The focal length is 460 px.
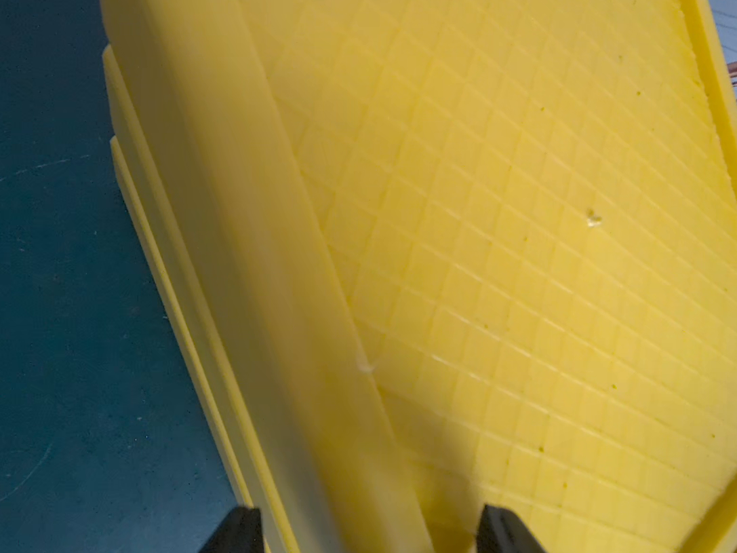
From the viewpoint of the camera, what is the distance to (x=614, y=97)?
0.424 feet

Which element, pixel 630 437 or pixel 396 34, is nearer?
pixel 396 34

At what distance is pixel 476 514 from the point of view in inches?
3.62

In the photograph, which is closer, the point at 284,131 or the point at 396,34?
the point at 284,131

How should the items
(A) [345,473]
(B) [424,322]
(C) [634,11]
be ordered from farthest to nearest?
(C) [634,11] → (B) [424,322] → (A) [345,473]

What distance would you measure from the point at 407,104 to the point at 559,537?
96 mm

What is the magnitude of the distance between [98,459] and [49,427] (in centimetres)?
2.9

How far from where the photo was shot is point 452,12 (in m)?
0.103

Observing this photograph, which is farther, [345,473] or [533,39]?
[533,39]

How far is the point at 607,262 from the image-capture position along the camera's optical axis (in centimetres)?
12.1

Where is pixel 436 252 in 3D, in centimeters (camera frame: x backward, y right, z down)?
(-9.6, 1.5, -0.5)

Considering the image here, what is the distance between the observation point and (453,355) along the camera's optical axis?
0.095 metres

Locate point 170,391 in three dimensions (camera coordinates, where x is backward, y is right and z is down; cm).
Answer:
(-26.8, -11.5, 6.3)

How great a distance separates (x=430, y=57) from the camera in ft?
0.326

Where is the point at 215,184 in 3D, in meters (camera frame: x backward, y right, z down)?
(-0.069, -0.023, -0.013)

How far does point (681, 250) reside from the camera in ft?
0.457

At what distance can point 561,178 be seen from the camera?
0.379 ft

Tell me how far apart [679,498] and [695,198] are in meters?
0.087

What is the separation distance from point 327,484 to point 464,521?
35 millimetres

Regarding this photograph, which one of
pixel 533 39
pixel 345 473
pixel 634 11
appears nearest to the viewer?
pixel 345 473

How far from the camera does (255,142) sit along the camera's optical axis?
2.78 inches

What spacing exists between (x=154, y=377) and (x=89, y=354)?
0.035 metres

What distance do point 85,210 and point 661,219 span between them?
0.276 metres
